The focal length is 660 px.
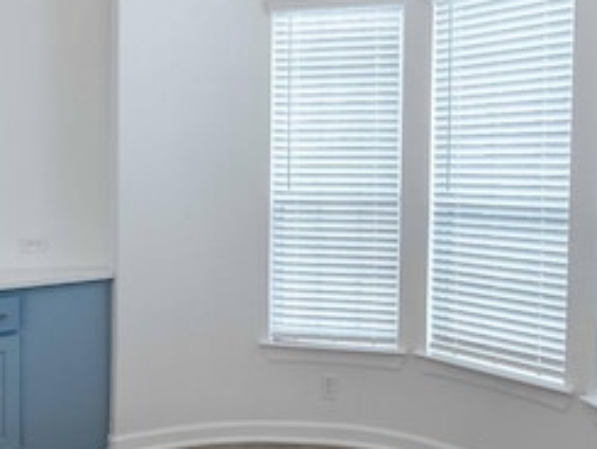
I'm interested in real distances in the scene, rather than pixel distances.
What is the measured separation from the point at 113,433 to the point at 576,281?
90.0 inches

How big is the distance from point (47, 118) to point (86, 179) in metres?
0.37

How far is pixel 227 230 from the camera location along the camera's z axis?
3417 millimetres

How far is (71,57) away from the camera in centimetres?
342

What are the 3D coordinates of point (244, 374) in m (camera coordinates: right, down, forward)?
(-0.28, 0.77, 3.52)

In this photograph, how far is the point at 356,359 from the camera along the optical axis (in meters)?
3.42

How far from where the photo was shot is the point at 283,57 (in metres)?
3.34

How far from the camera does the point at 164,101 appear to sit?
327cm

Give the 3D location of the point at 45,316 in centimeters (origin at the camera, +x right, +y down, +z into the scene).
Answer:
(-117, 41, 312)

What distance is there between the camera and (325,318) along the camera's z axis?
3441 mm

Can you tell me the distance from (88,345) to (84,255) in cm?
50

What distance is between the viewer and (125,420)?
337 cm

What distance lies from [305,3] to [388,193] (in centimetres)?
104

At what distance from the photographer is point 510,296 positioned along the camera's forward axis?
2.95 metres

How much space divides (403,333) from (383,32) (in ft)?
4.90

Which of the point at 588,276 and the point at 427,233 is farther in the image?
the point at 427,233

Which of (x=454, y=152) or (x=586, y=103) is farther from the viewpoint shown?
(x=454, y=152)

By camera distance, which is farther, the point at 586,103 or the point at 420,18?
the point at 420,18

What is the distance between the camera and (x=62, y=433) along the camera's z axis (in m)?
3.23

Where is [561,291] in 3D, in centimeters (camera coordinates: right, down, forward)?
(110, 27, 277)

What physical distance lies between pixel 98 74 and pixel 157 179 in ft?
2.22
